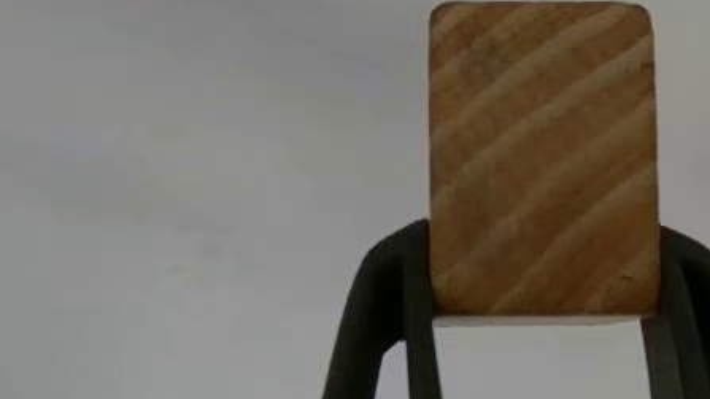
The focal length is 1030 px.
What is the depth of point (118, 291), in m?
0.254
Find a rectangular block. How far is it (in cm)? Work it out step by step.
Pixel: (545, 228)
Opposite edges: (544, 2), (544, 315)
Apparent size = 315 − 2 = 313 px
True size ≈ 3.2 cm
Distance from the camera = focal length × true size / apparent size = 1030 × 3.2 / 313 = 10.5 cm
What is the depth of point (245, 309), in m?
0.259
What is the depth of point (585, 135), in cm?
10.4
